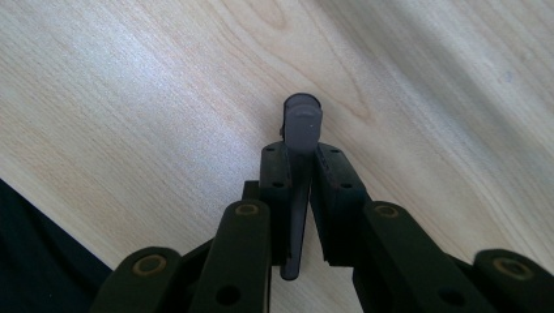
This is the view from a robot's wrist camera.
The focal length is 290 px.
depth to the surface at column 15, row 108 = 12.0 centimeters
the surface at column 497, row 50 range from camera = 10.6 centimeters
measured depth of the surface at column 71, row 41 = 11.3 centimeters
